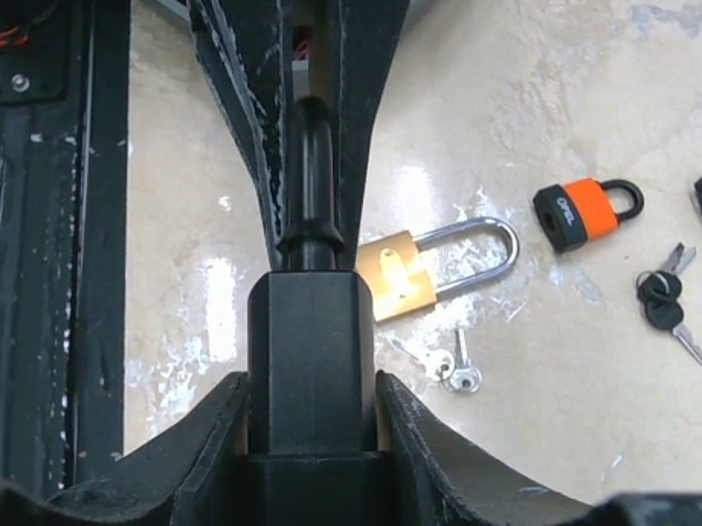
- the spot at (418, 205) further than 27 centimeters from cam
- Yes
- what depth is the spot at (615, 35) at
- 49.6 centimeters from the camera.
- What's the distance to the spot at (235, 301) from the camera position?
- 42.9 centimeters or so.
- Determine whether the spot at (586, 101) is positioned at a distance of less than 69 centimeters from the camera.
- Yes
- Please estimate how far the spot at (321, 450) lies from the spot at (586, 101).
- About 44.7 centimeters apart.
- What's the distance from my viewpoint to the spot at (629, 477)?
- The camera is 37.5 centimeters from the spot at (629, 477).
